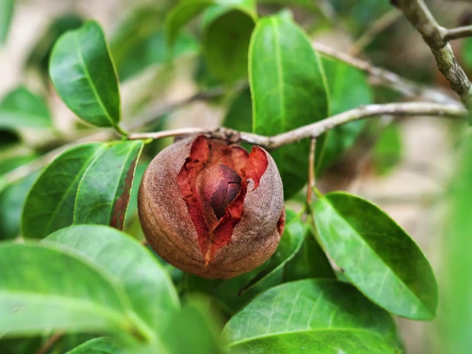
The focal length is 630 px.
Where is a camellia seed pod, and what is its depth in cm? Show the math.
Position in the image: (212, 207)
Opposite edges: (142, 182), (281, 232)
Apparent size = √((281 - 142)² + (232 - 182)²) = 148 px
Actual size ≈ 4.0 cm
Depth = focal length × actual size / apparent size = 630 × 4.0 / 148 = 17.0 cm
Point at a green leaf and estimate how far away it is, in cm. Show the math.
Position in the image: (286, 92)
Opposite edges: (278, 17), (297, 191)
Apparent size = √((297 - 278)² + (191 - 17)²) = 175 px
Actual size ≈ 5.9 cm
Depth = focal length × actual size / apparent size = 630 × 5.9 / 175 = 21.2 cm
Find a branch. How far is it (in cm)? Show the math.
Position in the image: (318, 125)
Opposite edges: (130, 137), (462, 107)
Apparent size = √((462 - 130)² + (137 - 107)²) = 333 px
Actual size ≈ 10.6 cm
Depth = focal length × actual size / apparent size = 630 × 10.6 / 333 = 20.1 cm
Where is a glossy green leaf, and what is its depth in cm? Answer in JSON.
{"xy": [18, 296], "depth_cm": 13.8}
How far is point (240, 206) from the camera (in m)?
0.170
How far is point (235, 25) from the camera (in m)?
0.268
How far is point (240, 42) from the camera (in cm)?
27.6
